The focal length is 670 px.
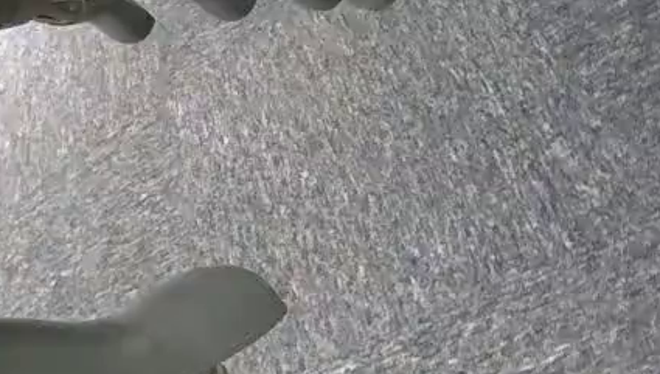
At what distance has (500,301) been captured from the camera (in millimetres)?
633

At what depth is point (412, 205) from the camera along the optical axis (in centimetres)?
71.5

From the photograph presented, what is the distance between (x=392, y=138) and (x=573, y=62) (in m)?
0.197

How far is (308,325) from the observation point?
710mm

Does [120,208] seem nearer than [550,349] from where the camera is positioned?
No

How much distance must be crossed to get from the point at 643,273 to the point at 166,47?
745 millimetres

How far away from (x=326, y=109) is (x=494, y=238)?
267 millimetres

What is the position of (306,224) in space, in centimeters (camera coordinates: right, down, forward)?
(-2.9, 4.2, 76.6)

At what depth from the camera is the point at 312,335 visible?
70.3 centimetres

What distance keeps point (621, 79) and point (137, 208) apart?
608 mm

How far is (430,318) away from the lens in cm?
65.4

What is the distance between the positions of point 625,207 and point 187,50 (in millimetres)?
656

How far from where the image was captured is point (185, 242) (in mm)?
839

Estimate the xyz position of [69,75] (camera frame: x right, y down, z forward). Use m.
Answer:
(-0.477, -0.204, 1.153)

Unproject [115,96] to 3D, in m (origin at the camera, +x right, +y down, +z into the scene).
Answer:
(-0.354, -0.148, 1.054)

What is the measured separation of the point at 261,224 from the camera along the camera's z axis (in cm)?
79.7

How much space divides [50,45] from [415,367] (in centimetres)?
96.8

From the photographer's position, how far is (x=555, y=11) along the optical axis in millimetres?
721

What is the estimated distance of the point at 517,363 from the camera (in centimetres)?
60.5

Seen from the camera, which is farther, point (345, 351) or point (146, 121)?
point (146, 121)

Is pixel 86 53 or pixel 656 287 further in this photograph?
pixel 86 53
